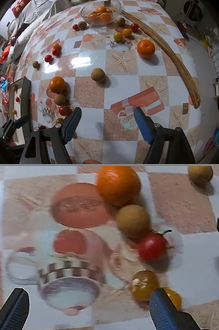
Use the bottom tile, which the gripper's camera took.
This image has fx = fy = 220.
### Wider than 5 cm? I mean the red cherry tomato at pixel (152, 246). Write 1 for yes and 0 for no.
0

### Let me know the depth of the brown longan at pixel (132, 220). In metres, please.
Maybe 0.155 m.

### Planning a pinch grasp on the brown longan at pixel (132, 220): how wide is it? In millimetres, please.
Best guess: 25 mm.

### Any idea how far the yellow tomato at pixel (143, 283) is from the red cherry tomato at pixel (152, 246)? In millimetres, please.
Just about 28 mm.

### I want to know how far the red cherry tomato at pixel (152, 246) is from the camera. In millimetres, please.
Looks like 154 mm.

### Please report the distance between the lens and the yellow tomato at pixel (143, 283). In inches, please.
Somewhere near 5.8 in.

